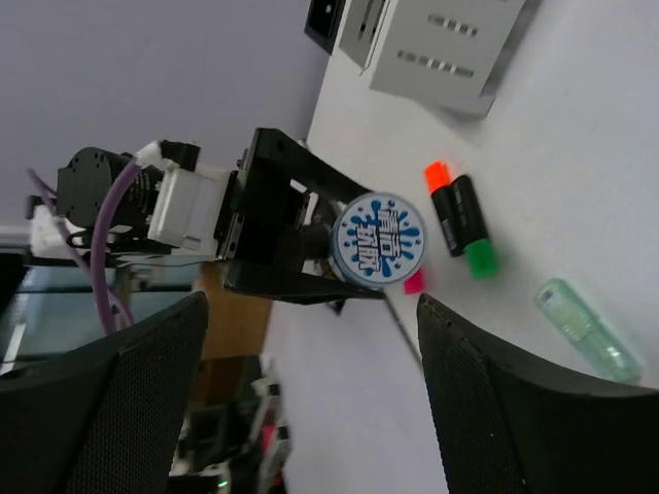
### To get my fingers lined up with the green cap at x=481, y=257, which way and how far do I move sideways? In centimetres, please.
right: 14.5 centimetres

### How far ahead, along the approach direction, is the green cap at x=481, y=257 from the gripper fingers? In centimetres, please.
~15.0 centimetres

